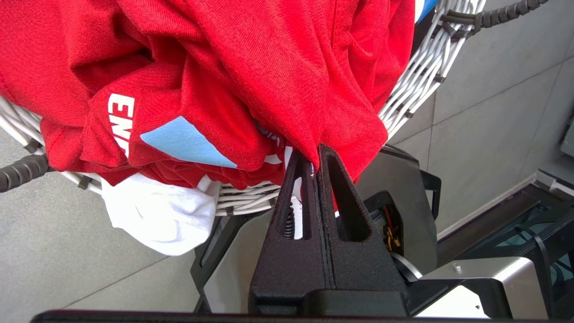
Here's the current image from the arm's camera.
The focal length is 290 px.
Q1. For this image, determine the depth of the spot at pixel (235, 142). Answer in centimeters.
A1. The spot at pixel (235, 142) sits about 11.8 cm away.

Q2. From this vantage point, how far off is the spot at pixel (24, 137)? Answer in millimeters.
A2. Close to 174 mm.

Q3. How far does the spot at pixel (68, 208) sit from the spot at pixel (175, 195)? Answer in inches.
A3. Around 17.5 in, point to point.

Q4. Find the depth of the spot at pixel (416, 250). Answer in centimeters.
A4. The camera is 58.3 cm from the spot at pixel (416, 250).

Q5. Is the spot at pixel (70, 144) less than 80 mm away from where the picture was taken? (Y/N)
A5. N.

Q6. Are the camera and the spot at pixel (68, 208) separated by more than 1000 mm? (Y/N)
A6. N.

